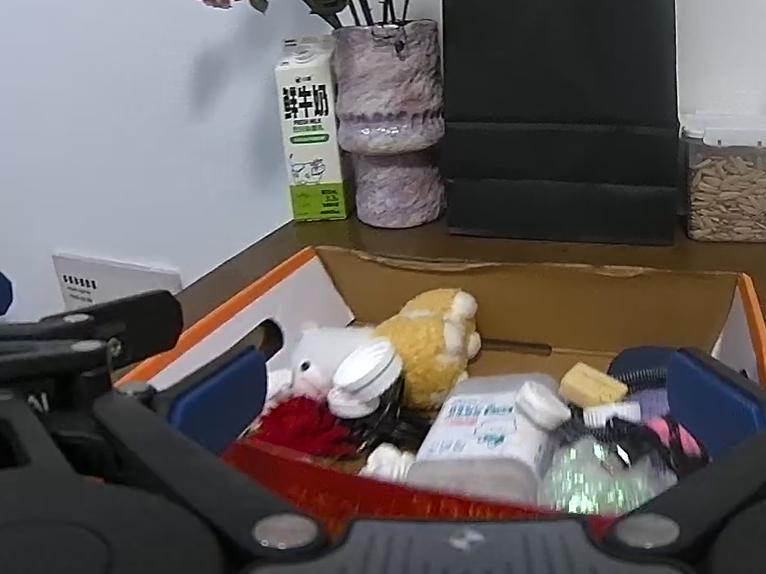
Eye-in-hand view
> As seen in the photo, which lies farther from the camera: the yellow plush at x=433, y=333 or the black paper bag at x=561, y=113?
the black paper bag
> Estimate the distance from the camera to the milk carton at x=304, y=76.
73.0 centimeters
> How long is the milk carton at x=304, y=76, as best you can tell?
23.3 centimeters
